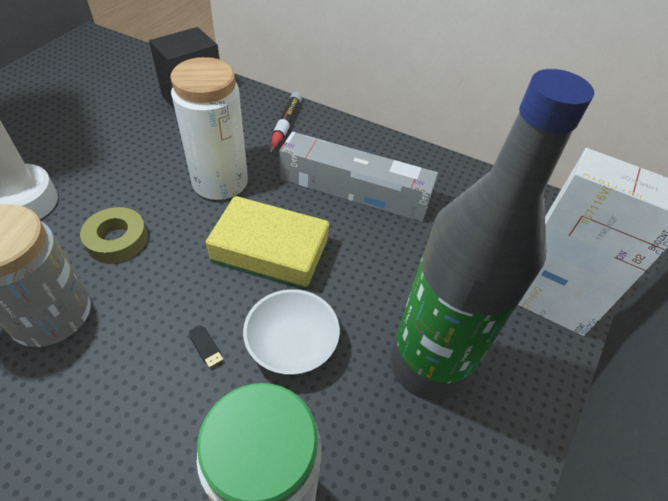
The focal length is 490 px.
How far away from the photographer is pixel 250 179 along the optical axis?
613 mm

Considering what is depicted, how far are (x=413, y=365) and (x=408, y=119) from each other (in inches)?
31.31

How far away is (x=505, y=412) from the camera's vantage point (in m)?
0.443

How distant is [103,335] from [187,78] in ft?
0.861

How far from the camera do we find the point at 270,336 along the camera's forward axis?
0.473m

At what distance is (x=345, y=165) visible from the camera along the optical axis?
0.569m

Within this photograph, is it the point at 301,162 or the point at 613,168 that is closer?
the point at 613,168

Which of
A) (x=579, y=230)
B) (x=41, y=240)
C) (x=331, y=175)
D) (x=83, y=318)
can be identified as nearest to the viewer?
(x=41, y=240)

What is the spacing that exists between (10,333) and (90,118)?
0.349 m

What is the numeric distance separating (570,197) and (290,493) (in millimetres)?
313

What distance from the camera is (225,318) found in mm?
486

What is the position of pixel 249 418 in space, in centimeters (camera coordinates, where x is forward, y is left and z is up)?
(27.8, 4.8, -9.6)

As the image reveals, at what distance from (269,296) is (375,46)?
2.388ft

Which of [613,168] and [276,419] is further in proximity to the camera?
[613,168]

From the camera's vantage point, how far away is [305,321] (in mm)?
484

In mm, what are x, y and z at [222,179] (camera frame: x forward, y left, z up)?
(556, 128, 82)

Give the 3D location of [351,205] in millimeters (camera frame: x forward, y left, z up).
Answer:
(596, -22, 55)

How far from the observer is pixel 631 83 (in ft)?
2.753

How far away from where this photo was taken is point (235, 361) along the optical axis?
0.458 m

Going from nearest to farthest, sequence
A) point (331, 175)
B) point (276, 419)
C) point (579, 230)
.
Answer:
point (276, 419)
point (579, 230)
point (331, 175)

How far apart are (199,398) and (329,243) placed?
0.218 m

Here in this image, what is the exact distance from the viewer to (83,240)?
20.17 inches

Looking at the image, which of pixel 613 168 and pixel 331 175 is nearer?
pixel 613 168
